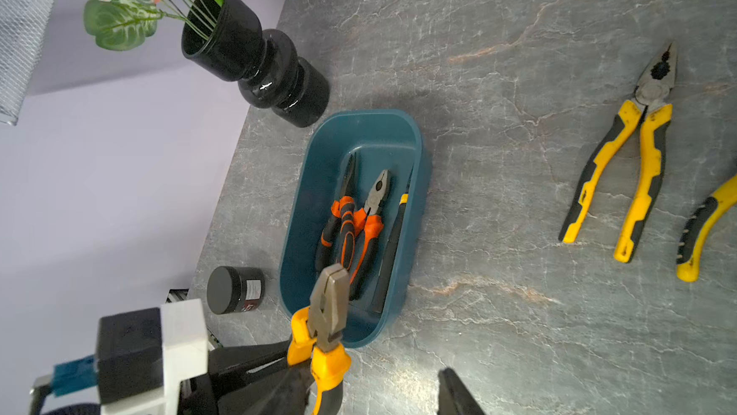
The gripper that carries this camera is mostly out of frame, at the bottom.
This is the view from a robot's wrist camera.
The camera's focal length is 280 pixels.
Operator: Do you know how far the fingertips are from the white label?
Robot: roughly 15.9 in
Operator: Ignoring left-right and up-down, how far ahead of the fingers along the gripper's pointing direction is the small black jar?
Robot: roughly 10.9 in
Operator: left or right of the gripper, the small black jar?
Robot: left
